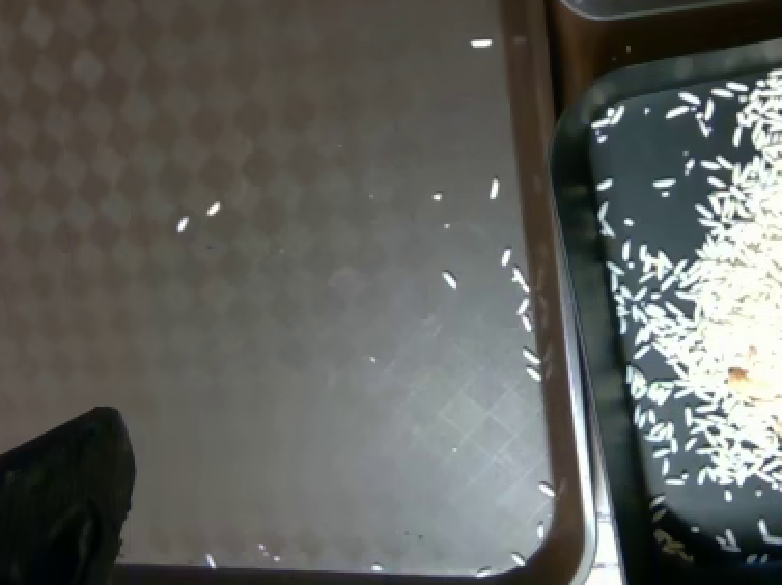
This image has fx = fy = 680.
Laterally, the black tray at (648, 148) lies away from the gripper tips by 60 millimetres to the right.
